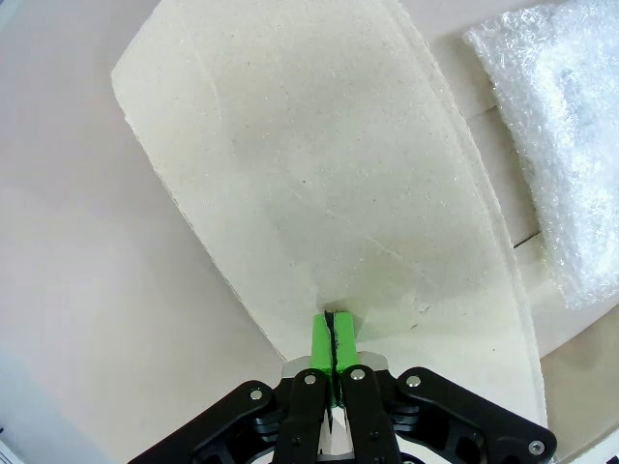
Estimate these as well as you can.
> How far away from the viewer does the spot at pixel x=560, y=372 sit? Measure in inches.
approx. 8.9 in
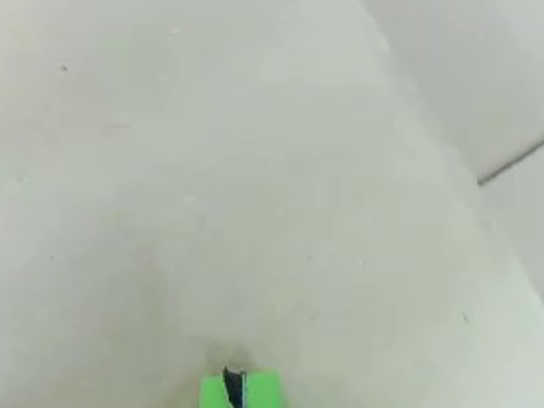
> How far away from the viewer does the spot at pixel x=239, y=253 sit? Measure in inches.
approx. 6.3 in
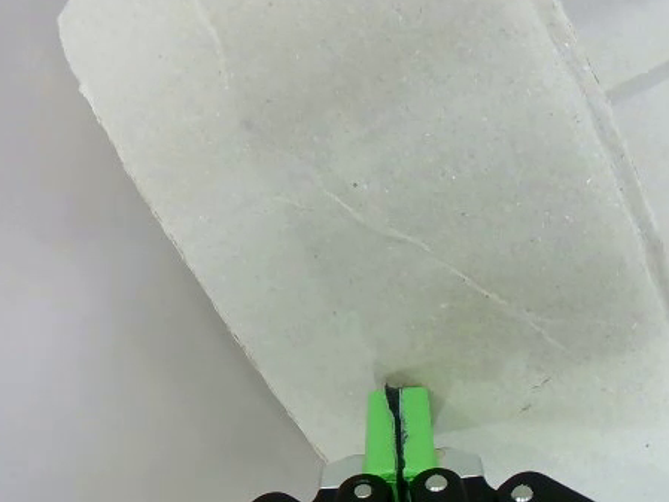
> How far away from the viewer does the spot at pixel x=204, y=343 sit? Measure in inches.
approx. 9.3 in
